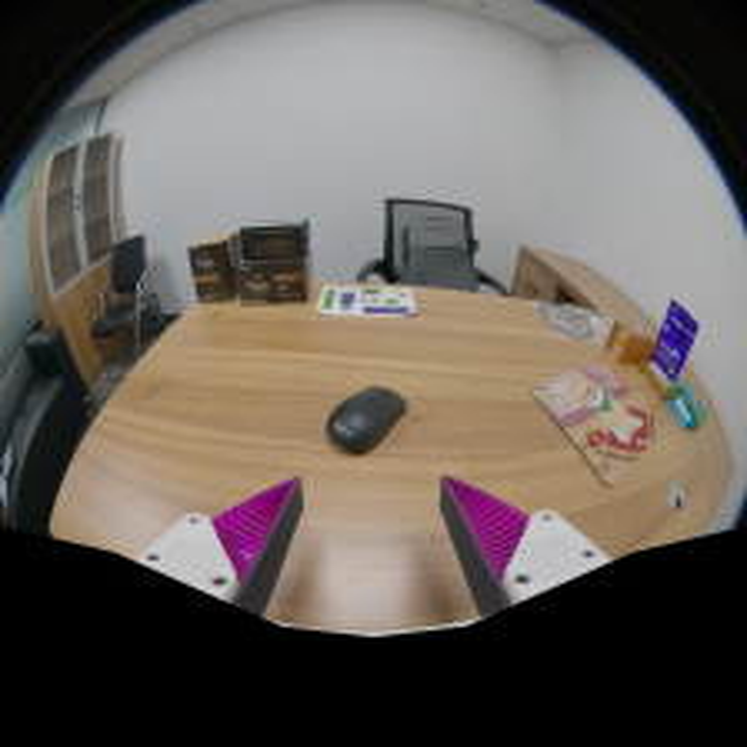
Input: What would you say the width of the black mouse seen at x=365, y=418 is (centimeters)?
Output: That'd be about 5.6 cm.
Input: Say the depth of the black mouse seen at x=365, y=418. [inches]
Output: The black mouse seen at x=365, y=418 sits about 12.3 in away.
